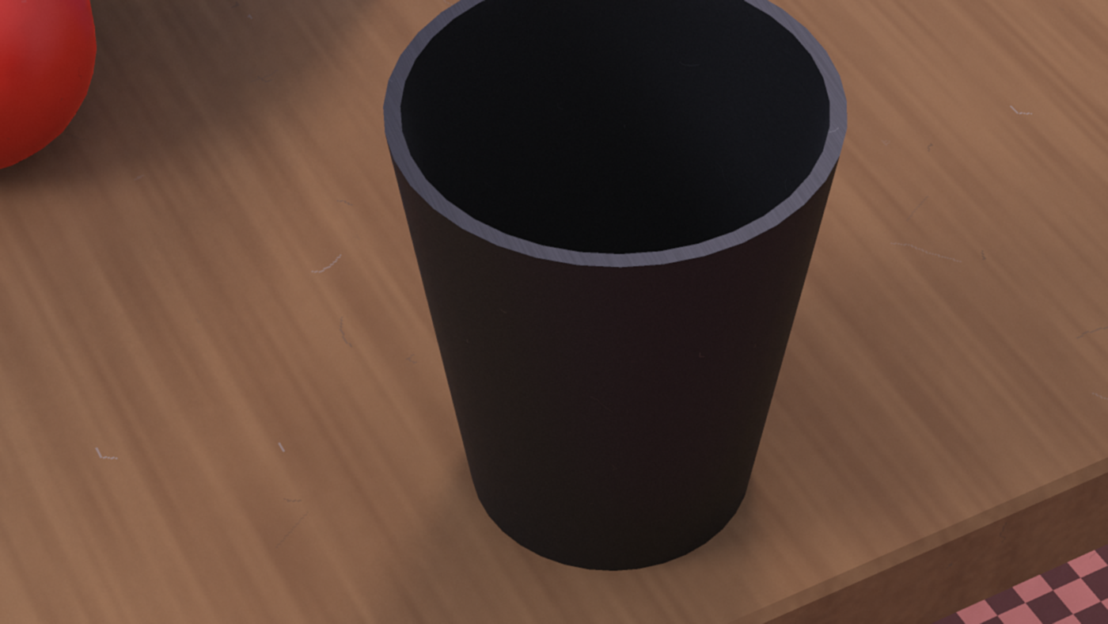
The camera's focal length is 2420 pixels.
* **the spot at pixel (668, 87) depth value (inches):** 18.3
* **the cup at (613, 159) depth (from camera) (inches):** 18.8
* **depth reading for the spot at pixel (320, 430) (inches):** 19.6
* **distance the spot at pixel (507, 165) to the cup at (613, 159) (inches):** 0.9
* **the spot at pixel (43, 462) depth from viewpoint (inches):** 19.4
